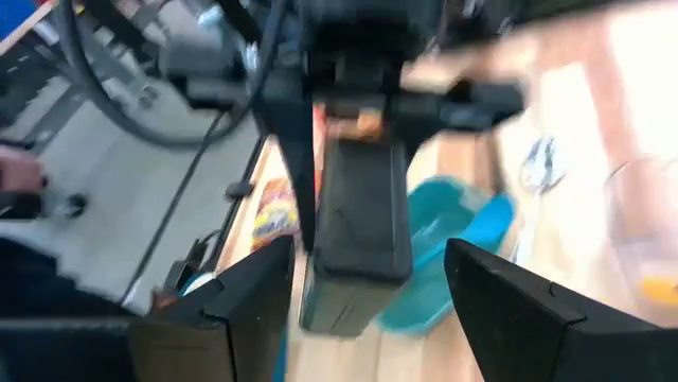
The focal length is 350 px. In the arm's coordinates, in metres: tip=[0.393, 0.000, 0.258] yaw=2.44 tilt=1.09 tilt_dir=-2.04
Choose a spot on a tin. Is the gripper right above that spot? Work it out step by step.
Tin: pixel (360, 212)
Spot straight below the gripper: (372, 250)
Offset right in the picture ≈ 0.000 m
Offset up in the picture ≈ 0.011 m
Picture right, in the arm's axes = (cos(yaw), sin(yaw)) = (cos(2.44), sin(2.44)) = (-0.764, 0.645)
Picture up, in the arm's axes = (-sin(yaw), cos(yaw)) = (-0.645, -0.764)
Move = offset right × picture right + offset up × picture up = 0.000 × (-0.764, 0.645) + 0.011 × (-0.645, -0.764) = (-0.007, -0.008) m
Goal = tip + move = (0.393, 0.000) + (-0.007, -0.008) = (0.386, -0.008) m
Length of the move = √((-0.007)² + (-0.008)²) = 0.011 m
Lined up (within 0.02 m)? 0.011 < 0.02, so yes
